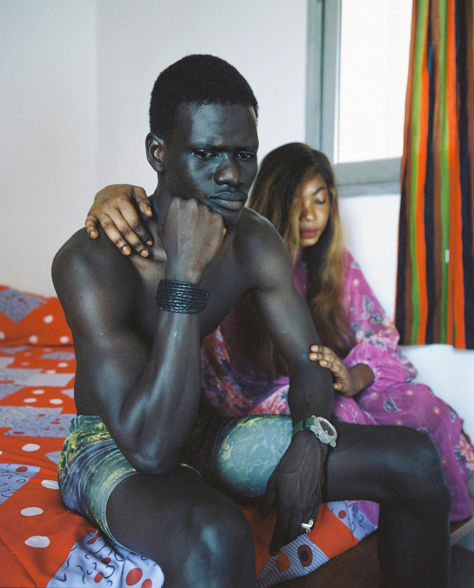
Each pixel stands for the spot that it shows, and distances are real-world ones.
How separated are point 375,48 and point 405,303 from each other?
1083mm

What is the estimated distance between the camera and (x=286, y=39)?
232 cm

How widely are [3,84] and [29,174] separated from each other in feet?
1.83

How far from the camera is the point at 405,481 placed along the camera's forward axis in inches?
35.9

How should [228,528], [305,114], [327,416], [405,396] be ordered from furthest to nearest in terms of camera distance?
[305,114] → [405,396] → [327,416] → [228,528]

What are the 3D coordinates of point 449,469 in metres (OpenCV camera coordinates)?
(0.65, 0.54, 1.53)

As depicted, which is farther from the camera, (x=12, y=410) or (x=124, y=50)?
(x=124, y=50)

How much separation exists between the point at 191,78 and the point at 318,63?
1.42 metres

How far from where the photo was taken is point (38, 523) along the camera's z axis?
92 centimetres

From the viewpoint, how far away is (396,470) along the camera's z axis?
92 centimetres

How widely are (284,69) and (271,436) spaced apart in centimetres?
186

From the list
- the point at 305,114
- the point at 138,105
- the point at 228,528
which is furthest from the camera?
the point at 138,105

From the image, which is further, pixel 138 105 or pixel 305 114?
pixel 138 105

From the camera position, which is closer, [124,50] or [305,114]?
[305,114]

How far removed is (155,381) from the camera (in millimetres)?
821

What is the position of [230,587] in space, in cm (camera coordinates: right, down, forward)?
(-1, 40, 69)

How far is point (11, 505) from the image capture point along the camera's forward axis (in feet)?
3.25

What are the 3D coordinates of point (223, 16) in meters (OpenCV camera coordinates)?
(-0.07, -1.46, 2.62)

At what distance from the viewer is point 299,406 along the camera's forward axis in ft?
3.48

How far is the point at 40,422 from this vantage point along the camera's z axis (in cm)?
161

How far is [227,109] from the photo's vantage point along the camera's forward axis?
0.96 metres

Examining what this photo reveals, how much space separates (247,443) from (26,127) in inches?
114

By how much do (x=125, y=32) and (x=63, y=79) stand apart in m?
0.51
